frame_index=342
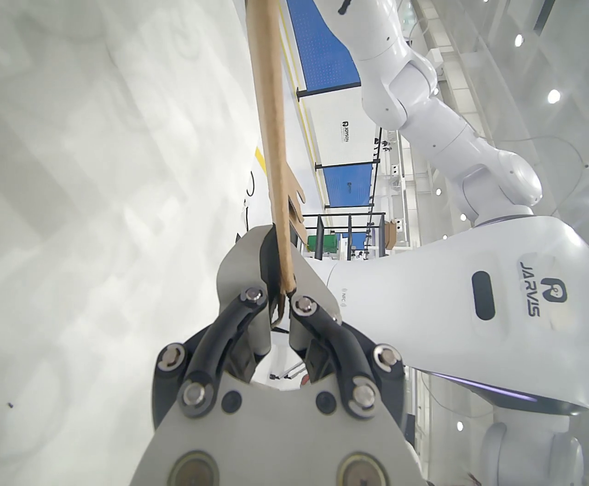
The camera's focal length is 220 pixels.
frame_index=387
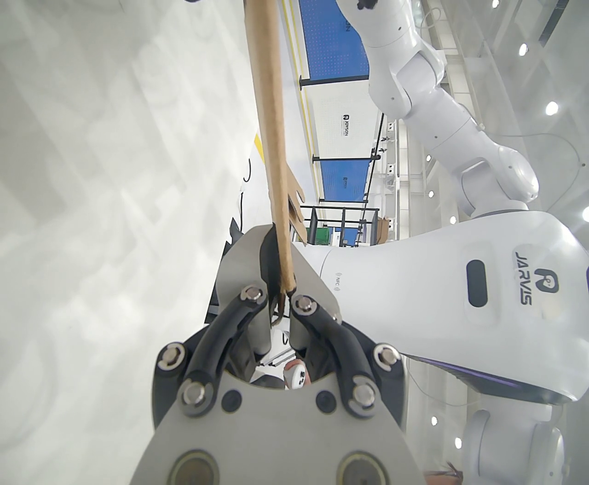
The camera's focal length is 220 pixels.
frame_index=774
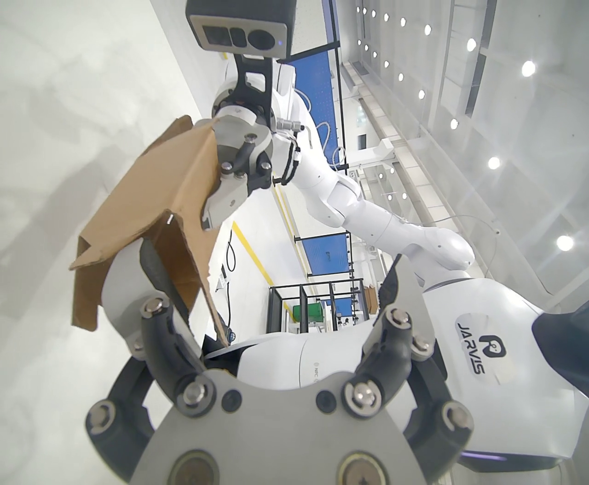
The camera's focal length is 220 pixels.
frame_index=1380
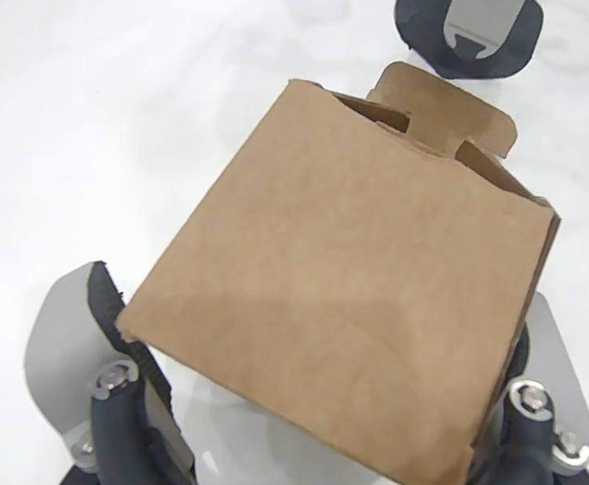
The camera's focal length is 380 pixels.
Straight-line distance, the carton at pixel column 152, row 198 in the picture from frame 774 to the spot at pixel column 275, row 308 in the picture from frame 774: 259.6 cm.
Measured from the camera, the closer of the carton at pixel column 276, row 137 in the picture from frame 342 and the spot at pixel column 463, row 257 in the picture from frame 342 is the carton at pixel column 276, row 137 in the picture from frame 342.
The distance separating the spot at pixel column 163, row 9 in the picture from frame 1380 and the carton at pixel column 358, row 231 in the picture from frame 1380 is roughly 21.6 cm.
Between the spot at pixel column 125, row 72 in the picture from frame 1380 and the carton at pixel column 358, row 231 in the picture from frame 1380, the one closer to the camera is the carton at pixel column 358, row 231 in the picture from frame 1380.
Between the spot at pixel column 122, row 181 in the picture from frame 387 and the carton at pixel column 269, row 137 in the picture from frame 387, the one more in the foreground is the carton at pixel column 269, row 137 in the picture from frame 387.
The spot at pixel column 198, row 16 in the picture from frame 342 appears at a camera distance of 29.8 cm.
